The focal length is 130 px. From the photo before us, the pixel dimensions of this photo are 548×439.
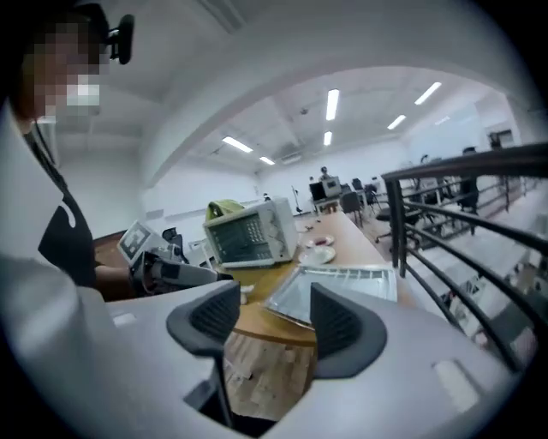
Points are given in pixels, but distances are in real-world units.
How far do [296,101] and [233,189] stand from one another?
3.480 meters

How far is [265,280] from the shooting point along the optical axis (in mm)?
475

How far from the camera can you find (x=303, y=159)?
5.594m

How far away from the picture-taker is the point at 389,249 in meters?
1.511

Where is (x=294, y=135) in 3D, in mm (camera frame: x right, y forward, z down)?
(689, 4195, -3118)

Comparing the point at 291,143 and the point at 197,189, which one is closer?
the point at 197,189

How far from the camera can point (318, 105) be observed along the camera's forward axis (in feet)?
9.106

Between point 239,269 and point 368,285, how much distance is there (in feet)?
1.854

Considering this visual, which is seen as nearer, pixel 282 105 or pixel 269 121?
pixel 282 105

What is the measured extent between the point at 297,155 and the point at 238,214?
594.4 centimetres

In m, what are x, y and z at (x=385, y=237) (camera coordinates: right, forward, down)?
(1.937, 1.859, 0.287)

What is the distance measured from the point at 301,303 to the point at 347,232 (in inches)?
20.26

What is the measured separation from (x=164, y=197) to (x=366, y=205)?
15.381 ft

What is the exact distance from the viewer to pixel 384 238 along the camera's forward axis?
183.1cm

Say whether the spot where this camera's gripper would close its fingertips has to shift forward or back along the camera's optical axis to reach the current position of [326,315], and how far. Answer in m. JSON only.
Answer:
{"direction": "back", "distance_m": 0.040}

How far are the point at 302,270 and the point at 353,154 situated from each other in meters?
6.439

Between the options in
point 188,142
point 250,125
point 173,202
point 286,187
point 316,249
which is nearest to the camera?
point 316,249

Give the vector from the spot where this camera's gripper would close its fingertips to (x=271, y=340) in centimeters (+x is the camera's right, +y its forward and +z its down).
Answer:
(-0.1, 13.1, 22.7)

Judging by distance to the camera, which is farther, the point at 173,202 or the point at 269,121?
the point at 269,121

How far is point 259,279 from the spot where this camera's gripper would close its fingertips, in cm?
43.2

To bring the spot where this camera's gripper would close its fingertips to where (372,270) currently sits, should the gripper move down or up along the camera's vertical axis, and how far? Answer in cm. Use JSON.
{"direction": "down", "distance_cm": 9.1}

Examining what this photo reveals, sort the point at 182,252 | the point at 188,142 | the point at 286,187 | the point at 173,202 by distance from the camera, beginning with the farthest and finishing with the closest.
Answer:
the point at 286,187
the point at 173,202
the point at 182,252
the point at 188,142

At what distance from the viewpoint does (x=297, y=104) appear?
267.6cm

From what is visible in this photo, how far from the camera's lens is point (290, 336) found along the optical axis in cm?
22.4

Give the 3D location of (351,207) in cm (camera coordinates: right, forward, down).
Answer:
(163.7, 254.2, -27.4)

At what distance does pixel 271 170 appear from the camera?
6068 mm

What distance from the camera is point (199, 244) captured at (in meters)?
3.074
